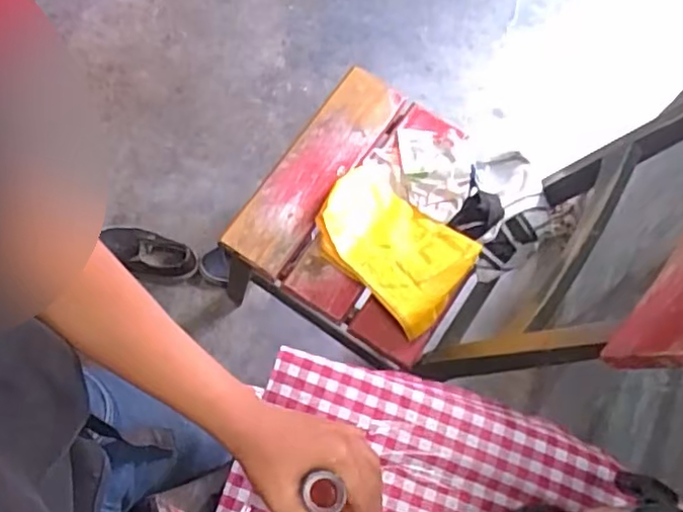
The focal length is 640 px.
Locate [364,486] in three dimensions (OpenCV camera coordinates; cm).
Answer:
(1.7, 18.6, 50.7)

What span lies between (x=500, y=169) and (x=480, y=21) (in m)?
0.804

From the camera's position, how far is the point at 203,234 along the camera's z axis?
147.9cm

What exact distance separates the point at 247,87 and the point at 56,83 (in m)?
0.492

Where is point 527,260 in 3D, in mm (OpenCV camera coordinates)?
(416, 14, 1517)

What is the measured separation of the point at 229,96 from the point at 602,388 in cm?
106.1

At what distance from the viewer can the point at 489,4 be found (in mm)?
1725

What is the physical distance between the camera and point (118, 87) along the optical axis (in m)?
1.583

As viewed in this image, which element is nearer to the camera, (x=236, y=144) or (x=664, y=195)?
(x=664, y=195)

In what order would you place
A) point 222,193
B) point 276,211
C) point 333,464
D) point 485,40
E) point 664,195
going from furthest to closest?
1. point 485,40
2. point 222,193
3. point 664,195
4. point 276,211
5. point 333,464

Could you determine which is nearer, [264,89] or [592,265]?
[592,265]

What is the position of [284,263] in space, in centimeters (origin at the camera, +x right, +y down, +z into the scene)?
(-9.5, 1.3, 102.2)

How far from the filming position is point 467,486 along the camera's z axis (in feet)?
2.211

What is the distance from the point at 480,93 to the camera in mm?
1653

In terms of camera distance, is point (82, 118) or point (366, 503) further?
point (82, 118)

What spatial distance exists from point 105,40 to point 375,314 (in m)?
1.131

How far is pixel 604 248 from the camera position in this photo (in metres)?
1.248

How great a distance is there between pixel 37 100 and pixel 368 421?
135.5cm

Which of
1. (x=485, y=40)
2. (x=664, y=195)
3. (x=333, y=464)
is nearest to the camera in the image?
(x=333, y=464)

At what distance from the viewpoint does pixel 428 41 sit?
1.673m

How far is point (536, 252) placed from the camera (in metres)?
1.499

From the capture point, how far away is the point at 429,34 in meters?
1.678
